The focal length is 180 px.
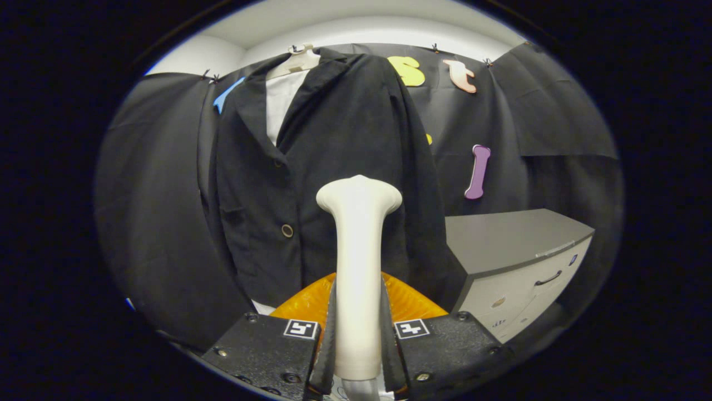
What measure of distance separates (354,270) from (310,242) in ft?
0.565

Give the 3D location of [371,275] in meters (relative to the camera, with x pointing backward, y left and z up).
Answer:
(-0.117, -0.007, -0.058)

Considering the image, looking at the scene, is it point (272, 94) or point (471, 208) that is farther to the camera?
point (471, 208)

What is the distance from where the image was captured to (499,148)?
26.84 inches

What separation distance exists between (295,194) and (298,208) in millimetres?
25

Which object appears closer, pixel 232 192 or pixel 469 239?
pixel 232 192

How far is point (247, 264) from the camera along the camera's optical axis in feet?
0.925

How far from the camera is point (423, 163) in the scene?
311mm

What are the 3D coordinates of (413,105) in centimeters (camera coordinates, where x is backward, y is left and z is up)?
(-30.1, -10.6, 22.8)

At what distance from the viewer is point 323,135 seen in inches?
10.55

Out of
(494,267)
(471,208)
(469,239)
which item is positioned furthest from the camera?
(471,208)

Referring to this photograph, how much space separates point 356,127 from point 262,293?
0.413 meters

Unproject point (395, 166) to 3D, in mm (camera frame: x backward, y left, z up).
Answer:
(-284, -55, 69)

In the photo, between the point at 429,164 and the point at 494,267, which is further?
the point at 429,164

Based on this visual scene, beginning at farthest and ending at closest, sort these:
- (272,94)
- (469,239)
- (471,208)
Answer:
(471,208) > (469,239) > (272,94)

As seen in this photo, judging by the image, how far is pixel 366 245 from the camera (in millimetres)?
133

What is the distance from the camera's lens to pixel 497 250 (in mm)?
262

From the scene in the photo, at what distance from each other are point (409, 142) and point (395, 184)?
102mm

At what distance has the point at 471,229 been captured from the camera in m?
0.391

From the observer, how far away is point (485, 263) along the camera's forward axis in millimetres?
233

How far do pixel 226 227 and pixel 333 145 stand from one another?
0.267 meters

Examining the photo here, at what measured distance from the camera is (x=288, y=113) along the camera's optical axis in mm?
253

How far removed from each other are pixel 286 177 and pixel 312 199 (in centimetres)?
5.8
